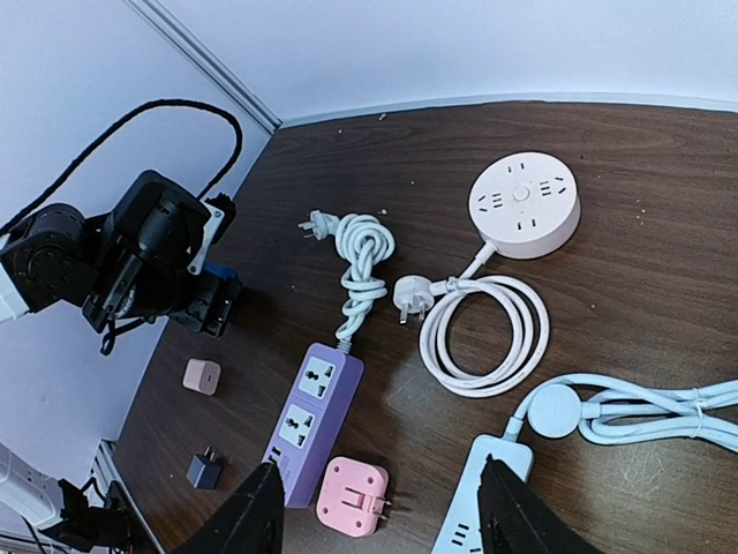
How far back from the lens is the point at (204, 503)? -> 38.7 cm.
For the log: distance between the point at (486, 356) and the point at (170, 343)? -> Roughly 50.8 cm in a straight line.
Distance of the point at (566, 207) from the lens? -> 29.6 cm from the camera.
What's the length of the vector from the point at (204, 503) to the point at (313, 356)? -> Estimated: 24.9 cm.
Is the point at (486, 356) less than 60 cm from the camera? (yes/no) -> Yes
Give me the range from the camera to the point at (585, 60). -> About 34.2 cm.
